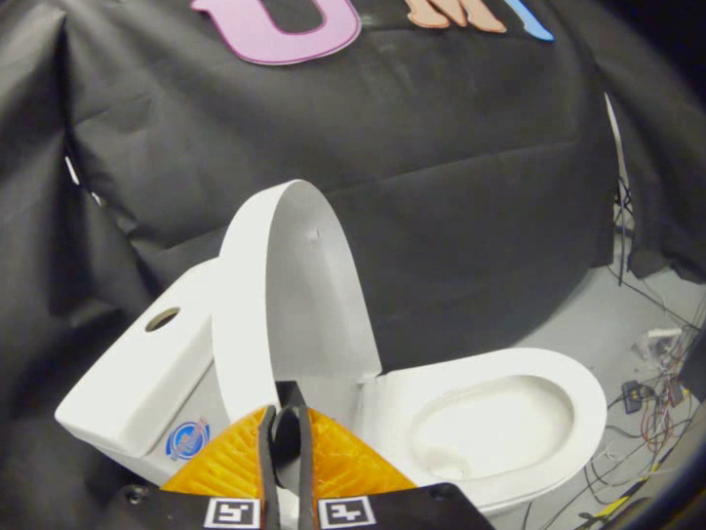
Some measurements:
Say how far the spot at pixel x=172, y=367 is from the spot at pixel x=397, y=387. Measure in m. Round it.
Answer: Roughly 0.38 m in a straight line.
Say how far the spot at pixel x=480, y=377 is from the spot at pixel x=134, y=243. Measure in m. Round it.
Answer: Roughly 0.69 m in a straight line.
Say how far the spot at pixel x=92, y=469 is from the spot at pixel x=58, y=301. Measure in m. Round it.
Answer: Roughly 0.27 m in a straight line.
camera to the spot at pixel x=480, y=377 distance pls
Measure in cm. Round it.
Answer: The camera is 47 cm from the spot at pixel x=480, y=377.
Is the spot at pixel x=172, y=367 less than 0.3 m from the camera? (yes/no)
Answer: Yes
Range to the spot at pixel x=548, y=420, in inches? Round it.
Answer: About 15 in from the camera.
